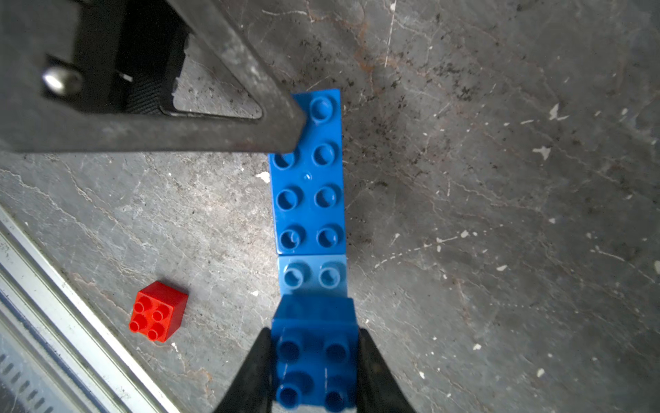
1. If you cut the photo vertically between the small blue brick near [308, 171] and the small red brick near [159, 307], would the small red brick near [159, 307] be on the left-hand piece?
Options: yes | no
yes
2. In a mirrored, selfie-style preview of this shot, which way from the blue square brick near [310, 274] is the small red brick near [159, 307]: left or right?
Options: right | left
right
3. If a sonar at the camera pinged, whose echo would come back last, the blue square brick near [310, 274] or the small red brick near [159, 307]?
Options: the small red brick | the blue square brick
the small red brick
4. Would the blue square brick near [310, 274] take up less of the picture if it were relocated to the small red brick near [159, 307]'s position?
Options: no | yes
yes
